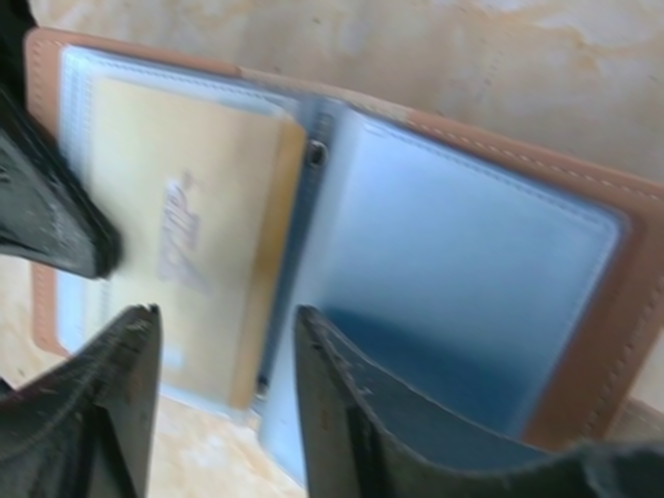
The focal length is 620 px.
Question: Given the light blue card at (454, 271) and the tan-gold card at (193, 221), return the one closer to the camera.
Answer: The light blue card

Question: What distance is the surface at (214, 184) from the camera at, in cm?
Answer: 14.9 centimeters

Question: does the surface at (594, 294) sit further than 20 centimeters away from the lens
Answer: No

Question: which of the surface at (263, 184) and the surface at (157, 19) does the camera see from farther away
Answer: The surface at (157, 19)

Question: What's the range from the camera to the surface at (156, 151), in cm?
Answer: 14.9 centimeters

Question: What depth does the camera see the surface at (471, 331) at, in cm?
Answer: 13.4 centimeters

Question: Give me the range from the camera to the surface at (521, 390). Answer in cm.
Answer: 13.2 centimeters

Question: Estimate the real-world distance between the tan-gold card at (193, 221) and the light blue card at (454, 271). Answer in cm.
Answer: 6.5 centimeters

